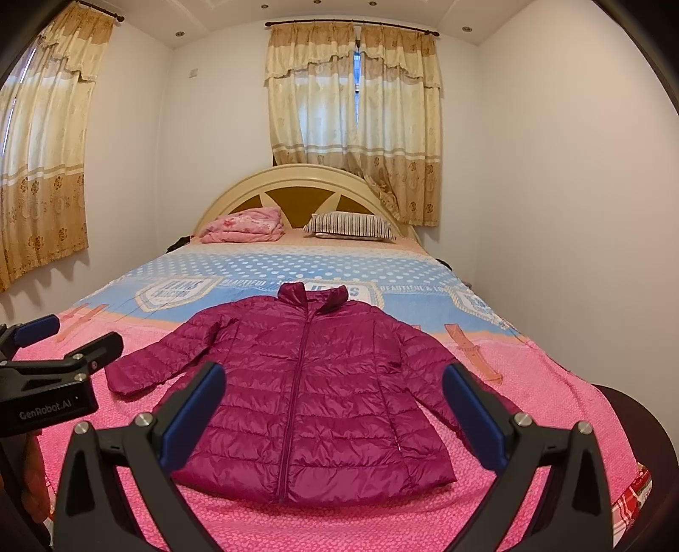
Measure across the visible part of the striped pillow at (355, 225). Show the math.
Real size ≈ 56.8 cm
Edge pixels: (307, 223), (390, 228)
Size in the image = √((390 − 307)² + (228 − 223)²) = 83 px
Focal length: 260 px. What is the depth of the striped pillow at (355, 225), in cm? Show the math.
Depth = focal length × real size ÷ size in the image = 260 × 56.8 ÷ 83 = 177.9 cm
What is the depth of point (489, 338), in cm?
60.7
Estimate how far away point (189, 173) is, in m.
1.947
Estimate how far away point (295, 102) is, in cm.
169.7
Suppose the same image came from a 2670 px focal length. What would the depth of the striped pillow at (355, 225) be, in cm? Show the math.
Depth = focal length × real size ÷ size in the image = 2670 × 56.8 ÷ 83 = 1827.2 cm
